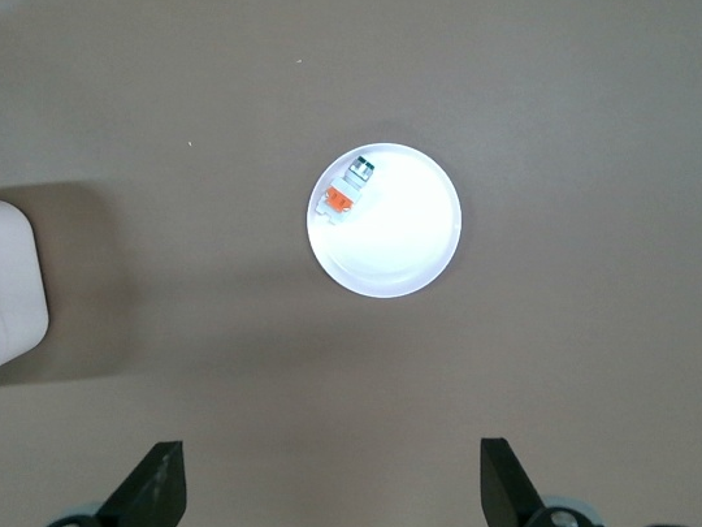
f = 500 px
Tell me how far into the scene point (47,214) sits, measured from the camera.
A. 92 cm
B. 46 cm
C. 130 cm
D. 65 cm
D
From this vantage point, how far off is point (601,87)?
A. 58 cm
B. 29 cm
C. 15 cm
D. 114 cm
A
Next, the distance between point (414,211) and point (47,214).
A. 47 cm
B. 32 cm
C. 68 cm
A
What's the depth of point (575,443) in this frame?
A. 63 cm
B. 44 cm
A
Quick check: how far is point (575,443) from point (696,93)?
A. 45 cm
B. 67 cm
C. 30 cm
A
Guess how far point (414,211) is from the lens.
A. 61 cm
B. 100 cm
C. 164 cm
A
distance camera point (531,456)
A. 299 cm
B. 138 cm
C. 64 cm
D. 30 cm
C
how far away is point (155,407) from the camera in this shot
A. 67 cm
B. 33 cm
A
